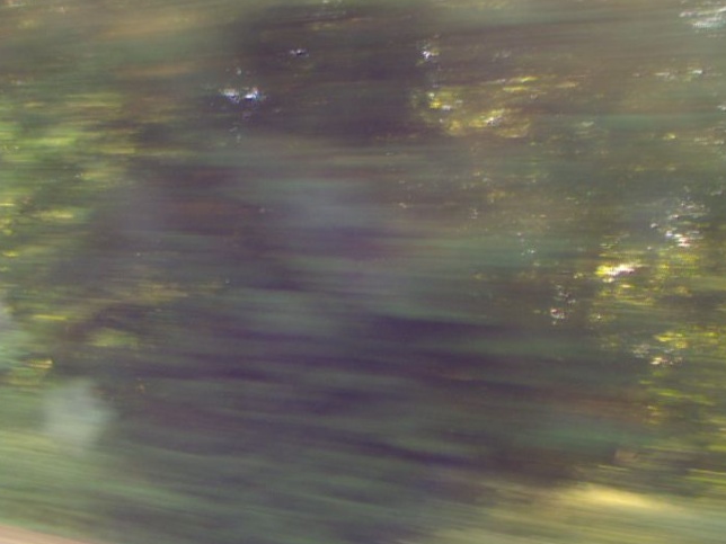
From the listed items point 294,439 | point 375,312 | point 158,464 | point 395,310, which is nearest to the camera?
point 375,312

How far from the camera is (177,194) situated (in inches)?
404

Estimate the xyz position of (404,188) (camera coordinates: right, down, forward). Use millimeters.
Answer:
(291, -603, 8835)

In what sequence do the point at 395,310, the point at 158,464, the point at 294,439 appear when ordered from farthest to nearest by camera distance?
the point at 158,464, the point at 294,439, the point at 395,310

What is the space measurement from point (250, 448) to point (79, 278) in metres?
8.79

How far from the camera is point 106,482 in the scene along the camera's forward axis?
10931 millimetres

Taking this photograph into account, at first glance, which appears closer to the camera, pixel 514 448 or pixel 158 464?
pixel 514 448

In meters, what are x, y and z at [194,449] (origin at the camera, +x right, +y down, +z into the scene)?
(-1.62, 1.65, 10.56)

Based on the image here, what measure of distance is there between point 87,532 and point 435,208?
15.0 feet

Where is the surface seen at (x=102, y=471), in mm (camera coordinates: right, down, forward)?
(-2610, 1903, 10793)

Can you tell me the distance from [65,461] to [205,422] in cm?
197

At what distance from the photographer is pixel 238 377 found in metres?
10.3

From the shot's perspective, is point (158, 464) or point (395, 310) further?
point (158, 464)

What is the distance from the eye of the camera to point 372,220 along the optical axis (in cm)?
857

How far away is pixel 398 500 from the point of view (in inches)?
376

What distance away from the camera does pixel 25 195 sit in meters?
20.3

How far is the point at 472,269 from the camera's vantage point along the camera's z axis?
26.7ft

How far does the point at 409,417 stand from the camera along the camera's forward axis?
9478 mm

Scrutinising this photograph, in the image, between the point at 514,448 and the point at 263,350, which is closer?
the point at 514,448

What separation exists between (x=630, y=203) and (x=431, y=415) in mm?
2420

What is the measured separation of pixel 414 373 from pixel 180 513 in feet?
8.09

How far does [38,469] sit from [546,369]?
17.9 feet

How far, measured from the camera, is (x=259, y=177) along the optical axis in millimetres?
8755
